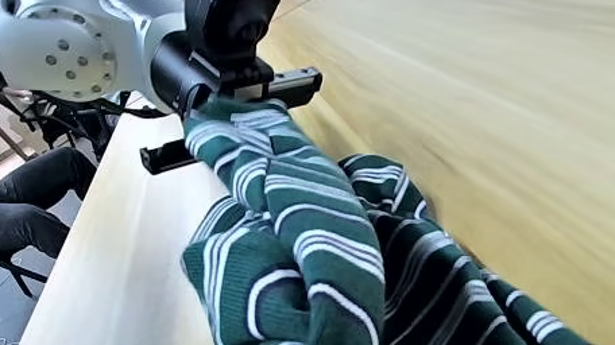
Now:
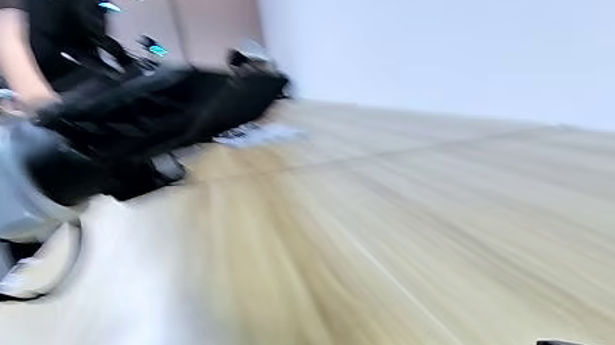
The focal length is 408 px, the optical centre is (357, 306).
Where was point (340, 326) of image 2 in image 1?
[372, 128]
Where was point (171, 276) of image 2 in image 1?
hidden
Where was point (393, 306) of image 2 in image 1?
[421, 94]
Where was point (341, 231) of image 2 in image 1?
[363, 46]
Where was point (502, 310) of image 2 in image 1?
[536, 58]
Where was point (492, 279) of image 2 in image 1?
[527, 33]
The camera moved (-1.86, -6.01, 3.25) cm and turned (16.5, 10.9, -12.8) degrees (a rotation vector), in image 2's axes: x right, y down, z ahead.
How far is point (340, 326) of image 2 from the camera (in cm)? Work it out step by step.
In image 1: (372, 128)
Lens distortion: small
With the camera's turn undone = (372, 128) rotated by (-16.5, -10.9, 12.8) degrees = (320, 253)
Disparity in y = 253 - 326 = -73 px
Pixels from centre = 253 - 306 = -53 px
Depth = (focal length * move down - pixels from centre * move ahead) / disparity = (408 * (-6.01) - (-53) * 3.25) / (-73) = (-2452.08 - (-172.25)) / (-73) = -2279.83 / (-73) = 31.2 cm
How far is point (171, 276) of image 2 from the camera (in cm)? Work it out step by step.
In image 1: hidden, so can't triangulate
Depth by eye ≈ 41.7 cm
